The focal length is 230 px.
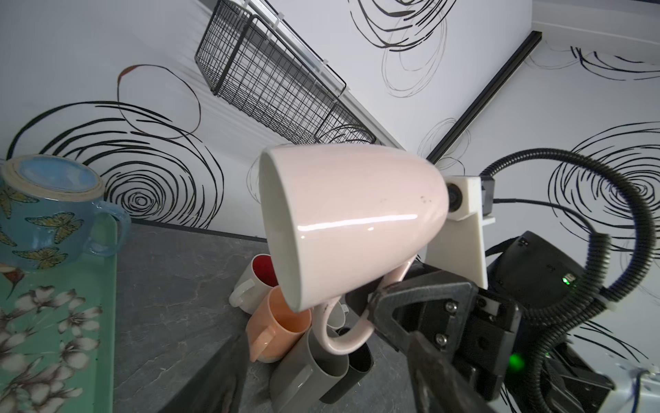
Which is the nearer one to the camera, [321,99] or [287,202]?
[287,202]

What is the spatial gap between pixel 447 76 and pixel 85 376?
0.918m

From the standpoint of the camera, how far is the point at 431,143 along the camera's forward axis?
836mm

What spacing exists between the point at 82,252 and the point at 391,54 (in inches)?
26.54

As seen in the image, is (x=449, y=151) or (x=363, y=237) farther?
(x=449, y=151)

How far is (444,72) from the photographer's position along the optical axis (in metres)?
0.657

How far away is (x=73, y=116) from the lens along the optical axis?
35.4cm

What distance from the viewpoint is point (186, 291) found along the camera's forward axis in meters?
0.403

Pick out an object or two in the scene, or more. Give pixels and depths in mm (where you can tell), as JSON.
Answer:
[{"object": "blue butterfly mug", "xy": [46, 221]}, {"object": "pale pink mug", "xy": [350, 221], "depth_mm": 98}]

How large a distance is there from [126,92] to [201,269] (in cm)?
30.7

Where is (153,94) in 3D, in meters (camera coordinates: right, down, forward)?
(-0.294, -0.183, 0.388)

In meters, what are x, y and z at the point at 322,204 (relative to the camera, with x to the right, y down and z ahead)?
(-0.002, -0.002, 0.093)

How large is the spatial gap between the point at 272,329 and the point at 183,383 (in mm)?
126

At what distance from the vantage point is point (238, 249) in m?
0.562

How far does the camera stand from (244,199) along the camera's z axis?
1.947 feet

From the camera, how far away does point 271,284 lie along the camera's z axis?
0.489m

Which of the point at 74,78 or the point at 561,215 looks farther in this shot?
the point at 561,215

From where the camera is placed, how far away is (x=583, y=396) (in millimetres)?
199
